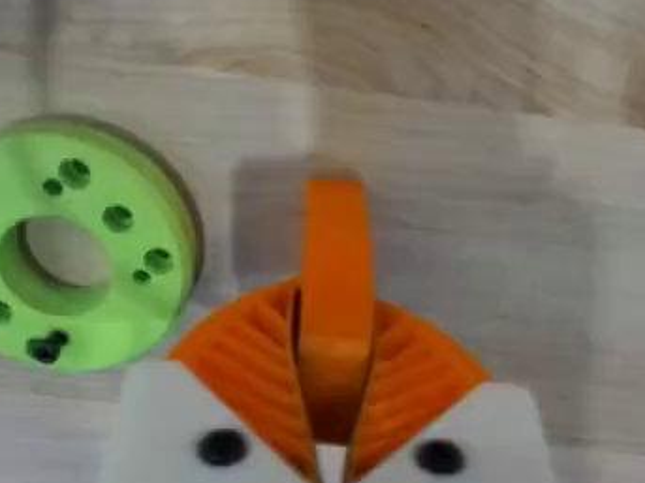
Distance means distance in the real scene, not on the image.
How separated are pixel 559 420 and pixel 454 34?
164mm

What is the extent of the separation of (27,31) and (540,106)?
16.6cm

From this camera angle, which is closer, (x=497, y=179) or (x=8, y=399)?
(x=497, y=179)

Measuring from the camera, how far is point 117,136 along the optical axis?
22.9cm

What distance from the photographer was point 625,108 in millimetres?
230

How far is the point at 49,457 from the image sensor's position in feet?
0.943

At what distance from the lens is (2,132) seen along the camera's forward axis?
220 mm

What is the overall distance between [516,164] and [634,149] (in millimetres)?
40

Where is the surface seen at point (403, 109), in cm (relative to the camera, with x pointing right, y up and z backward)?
(2.6, 4.3, -22.8)

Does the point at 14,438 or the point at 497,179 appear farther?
the point at 14,438

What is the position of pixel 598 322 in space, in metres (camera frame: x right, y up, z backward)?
(0.106, -0.031, -0.265)

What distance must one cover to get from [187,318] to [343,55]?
0.371ft

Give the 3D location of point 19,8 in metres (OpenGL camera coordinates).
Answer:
(-0.093, 0.072, -0.212)

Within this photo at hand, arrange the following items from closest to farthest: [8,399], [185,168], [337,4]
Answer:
[337,4]
[185,168]
[8,399]

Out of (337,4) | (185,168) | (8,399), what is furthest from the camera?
(8,399)

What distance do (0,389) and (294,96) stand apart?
16.7 cm

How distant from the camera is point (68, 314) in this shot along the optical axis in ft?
0.776

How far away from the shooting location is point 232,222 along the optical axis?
24.4cm

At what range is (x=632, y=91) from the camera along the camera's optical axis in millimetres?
228

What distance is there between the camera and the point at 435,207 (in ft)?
0.798

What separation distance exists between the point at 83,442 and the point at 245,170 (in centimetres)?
14.1

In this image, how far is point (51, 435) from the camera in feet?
0.927

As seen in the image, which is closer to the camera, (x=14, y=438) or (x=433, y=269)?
(x=433, y=269)
